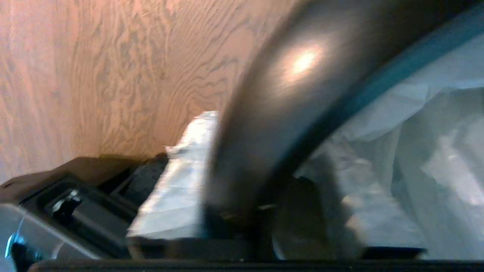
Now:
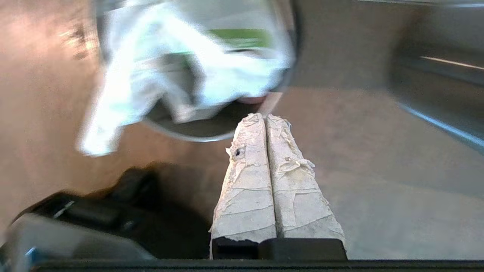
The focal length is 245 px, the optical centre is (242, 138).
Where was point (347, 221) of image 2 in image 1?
out of view
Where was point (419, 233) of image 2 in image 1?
out of view
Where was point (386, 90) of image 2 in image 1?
out of view
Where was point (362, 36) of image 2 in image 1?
out of view
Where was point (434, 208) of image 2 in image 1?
out of view
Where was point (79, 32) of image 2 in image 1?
out of view
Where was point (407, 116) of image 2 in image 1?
out of view
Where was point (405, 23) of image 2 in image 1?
out of view
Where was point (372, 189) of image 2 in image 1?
out of view
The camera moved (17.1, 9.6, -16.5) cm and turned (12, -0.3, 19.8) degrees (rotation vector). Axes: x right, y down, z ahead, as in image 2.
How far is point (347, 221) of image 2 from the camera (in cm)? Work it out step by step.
In image 1: out of view, so can't triangulate
Estimated depth ≈ 63.5 cm
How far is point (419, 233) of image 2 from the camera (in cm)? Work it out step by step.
In image 1: out of view, so can't triangulate
Estimated depth ≈ 61.4 cm
